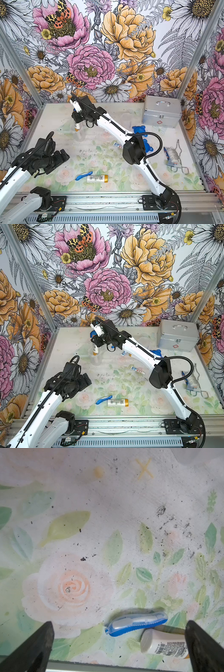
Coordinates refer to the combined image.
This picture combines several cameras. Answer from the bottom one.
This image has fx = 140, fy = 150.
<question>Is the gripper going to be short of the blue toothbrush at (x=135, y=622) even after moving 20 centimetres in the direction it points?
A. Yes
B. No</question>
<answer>B</answer>
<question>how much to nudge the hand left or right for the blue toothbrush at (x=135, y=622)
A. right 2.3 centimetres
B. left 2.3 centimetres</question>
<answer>A</answer>
